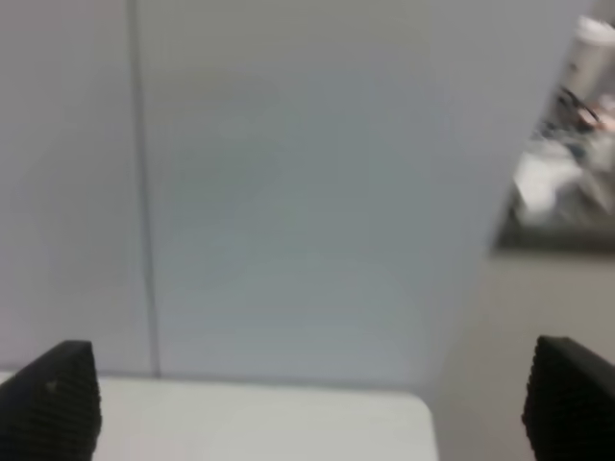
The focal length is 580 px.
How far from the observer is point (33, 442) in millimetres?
89

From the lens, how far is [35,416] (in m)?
0.09

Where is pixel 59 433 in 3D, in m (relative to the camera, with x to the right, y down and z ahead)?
(-0.041, 0.033, 0.098)

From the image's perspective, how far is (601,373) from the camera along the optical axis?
100 mm

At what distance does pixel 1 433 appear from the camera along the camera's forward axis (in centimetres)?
8.1

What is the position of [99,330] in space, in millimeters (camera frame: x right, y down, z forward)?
(-238, 113, 669)

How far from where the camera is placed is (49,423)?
9.4cm

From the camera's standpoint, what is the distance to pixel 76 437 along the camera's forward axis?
10.4 centimetres

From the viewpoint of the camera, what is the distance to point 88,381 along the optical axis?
0.356 ft

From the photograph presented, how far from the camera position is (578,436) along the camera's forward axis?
10.3 cm

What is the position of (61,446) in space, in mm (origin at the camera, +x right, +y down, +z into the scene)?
(-41, 36, 99)

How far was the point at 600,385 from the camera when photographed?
0.317 feet
